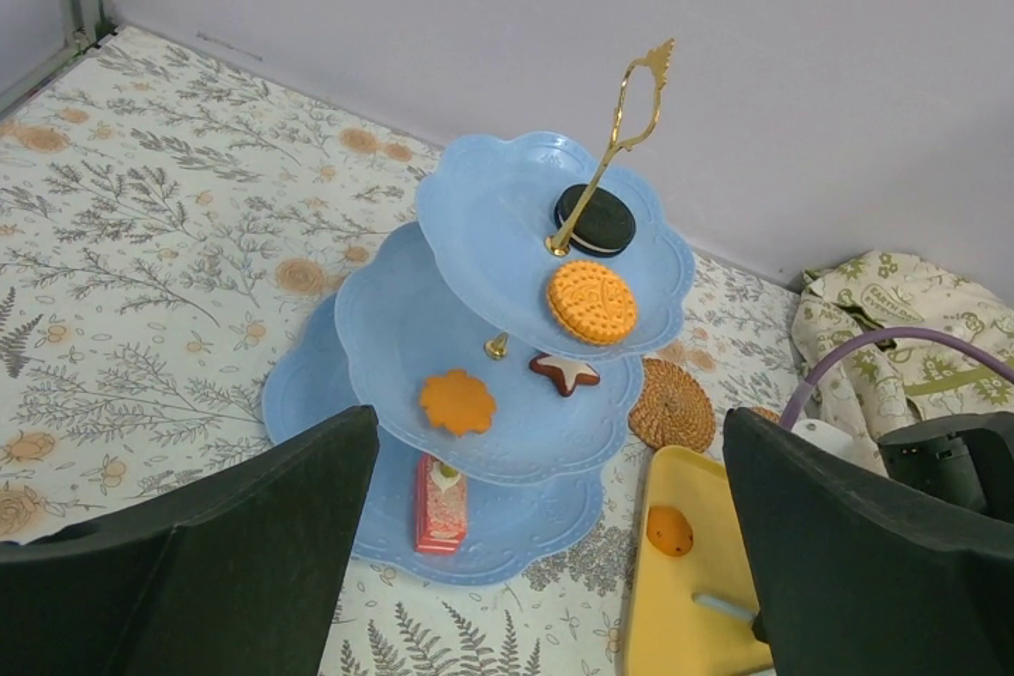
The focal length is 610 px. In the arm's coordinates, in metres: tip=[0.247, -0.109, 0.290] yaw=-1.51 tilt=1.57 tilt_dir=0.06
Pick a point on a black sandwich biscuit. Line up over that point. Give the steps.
Black sandwich biscuit: pixel (595, 220)
Going straight down, the gripper lands at: (364, 664)
Offset right in the image ~ 0.051 m
Offset up in the image ~ 0.184 m
Image right, in the arm's axes = (cos(yaw), sin(yaw)) = (cos(-1.51), sin(-1.51)) = (0.061, -0.998)
Image up, in the arm's axes = (-sin(yaw), cos(yaw)) = (0.998, 0.061)
Move = offset right * image right + offset up * image up = 0.051 * (0.061, -0.998) + 0.184 * (0.998, 0.061) = (0.187, -0.040) m
New position = tip + move = (0.247, -0.109) + (0.187, -0.040) = (0.434, -0.149) m
Distance to move = sqrt(0.187**2 + (-0.040)**2) = 0.191 m
Lined up before the move (within 0.02 m)? 0.191 >= 0.02, so no
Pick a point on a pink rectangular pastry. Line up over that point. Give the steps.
Pink rectangular pastry: pixel (438, 503)
Going straight down, the gripper lands at: (364, 664)
Offset right in the image ~ 0.021 m
Offset up in the image ~ 0.088 m
Image right, in the arm's axes = (cos(yaw), sin(yaw)) = (cos(-1.51), sin(-1.51)) = (0.061, -0.998)
Image up, in the arm's axes = (-sin(yaw), cos(yaw)) = (0.998, 0.061)
Move = offset right * image right + offset up * image up = 0.021 * (0.061, -0.998) + 0.088 * (0.998, 0.061) = (0.089, -0.016) m
New position = tip + move = (0.247, -0.109) + (0.089, -0.016) = (0.336, -0.125) m
Distance to move = sqrt(0.089**2 + (-0.016)**2) = 0.090 m
Lined up before the move (within 0.02 m)? 0.090 >= 0.02, so no
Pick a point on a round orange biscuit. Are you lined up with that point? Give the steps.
Round orange biscuit: pixel (590, 302)
Going straight down, the gripper lands at: (364, 664)
Offset right in the image ~ 0.050 m
Offset up in the image ~ 0.126 m
Image right, in the arm's axes = (cos(yaw), sin(yaw)) = (cos(-1.51), sin(-1.51)) = (0.061, -0.998)
Image up, in the arm's axes = (-sin(yaw), cos(yaw)) = (0.998, 0.061)
Move = offset right * image right + offset up * image up = 0.050 * (0.061, -0.998) + 0.126 * (0.998, 0.061) = (0.129, -0.042) m
New position = tip + move = (0.247, -0.109) + (0.129, -0.042) = (0.376, -0.151) m
Distance to move = sqrt(0.129**2 + (-0.042)**2) = 0.136 m
Lined up (within 0.02 m)? 0.136 >= 0.02, so no
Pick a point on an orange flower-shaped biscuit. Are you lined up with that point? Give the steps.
Orange flower-shaped biscuit: pixel (457, 402)
Going straight down, the gripper lands at: (364, 664)
Offset right in the image ~ 0.010 m
Offset up in the image ~ 0.116 m
Image right, in the arm's axes = (cos(yaw), sin(yaw)) = (cos(-1.51), sin(-1.51)) = (0.061, -0.998)
Image up, in the arm's axes = (-sin(yaw), cos(yaw)) = (0.998, 0.061)
Move = offset right * image right + offset up * image up = 0.010 * (0.061, -0.998) + 0.116 * (0.998, 0.061) = (0.116, -0.003) m
New position = tip + move = (0.247, -0.109) + (0.116, -0.003) = (0.363, -0.112) m
Distance to move = sqrt(0.116**2 + (-0.003)**2) = 0.116 m
Lined up (within 0.02 m)? 0.116 >= 0.02, so no
